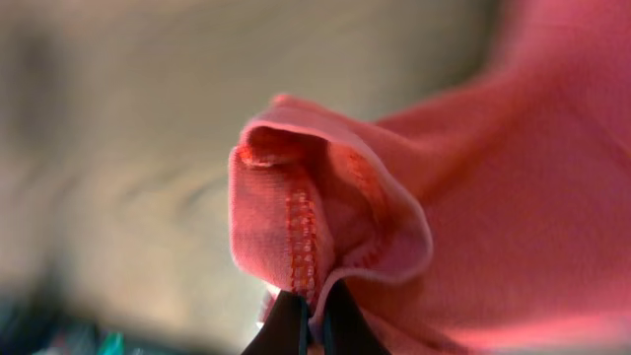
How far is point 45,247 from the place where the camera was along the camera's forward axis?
0.488m

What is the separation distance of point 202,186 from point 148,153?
0.089 m

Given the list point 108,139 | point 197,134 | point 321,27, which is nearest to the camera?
point 321,27

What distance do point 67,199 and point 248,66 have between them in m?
0.351

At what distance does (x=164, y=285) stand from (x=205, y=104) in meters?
0.229

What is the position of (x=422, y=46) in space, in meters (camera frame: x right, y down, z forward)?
(0.087, -0.102, 0.251)

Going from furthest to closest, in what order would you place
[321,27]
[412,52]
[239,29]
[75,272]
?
[75,272] → [239,29] → [321,27] → [412,52]

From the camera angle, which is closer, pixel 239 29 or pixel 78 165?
pixel 239 29

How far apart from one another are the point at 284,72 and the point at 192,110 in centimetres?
11.7

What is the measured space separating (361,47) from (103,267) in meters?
0.438

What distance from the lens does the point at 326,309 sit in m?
0.068

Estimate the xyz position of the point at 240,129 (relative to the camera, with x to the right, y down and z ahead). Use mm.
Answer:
(-74, -47, 326)

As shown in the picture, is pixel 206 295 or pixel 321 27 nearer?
pixel 321 27

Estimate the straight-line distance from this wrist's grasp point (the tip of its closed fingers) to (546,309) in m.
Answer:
0.168

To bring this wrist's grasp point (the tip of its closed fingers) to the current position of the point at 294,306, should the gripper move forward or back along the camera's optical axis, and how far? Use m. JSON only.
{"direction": "back", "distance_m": 0.026}

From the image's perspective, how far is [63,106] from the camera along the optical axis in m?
0.435

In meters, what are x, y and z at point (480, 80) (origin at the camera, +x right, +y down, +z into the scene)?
(0.126, -0.072, 0.238)

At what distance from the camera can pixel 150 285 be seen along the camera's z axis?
40.2 cm

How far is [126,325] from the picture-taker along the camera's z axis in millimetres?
430

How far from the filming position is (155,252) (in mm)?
394

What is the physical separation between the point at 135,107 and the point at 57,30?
0.177 meters

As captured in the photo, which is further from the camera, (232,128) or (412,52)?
(232,128)

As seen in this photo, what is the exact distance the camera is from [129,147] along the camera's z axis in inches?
15.43

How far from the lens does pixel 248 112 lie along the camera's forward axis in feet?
1.049

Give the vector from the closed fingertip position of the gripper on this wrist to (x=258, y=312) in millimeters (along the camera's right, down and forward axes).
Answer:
(-57, 110, 246)

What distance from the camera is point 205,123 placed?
342 millimetres

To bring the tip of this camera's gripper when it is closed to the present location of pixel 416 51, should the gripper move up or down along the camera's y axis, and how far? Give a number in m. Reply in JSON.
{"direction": "up", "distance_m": 0.134}
